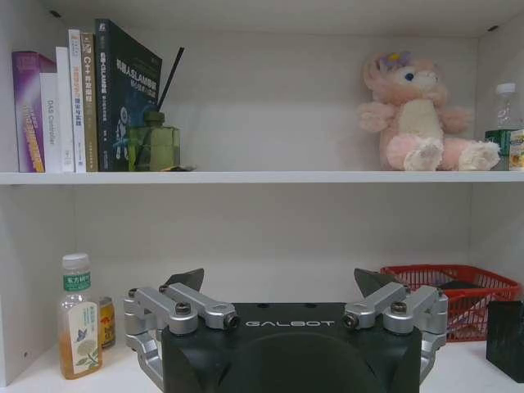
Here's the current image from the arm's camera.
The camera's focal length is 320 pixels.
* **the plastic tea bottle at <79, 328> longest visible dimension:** 206 mm.
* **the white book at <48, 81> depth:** 546 mm.
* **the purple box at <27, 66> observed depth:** 542 mm.
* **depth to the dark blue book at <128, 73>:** 609 mm.
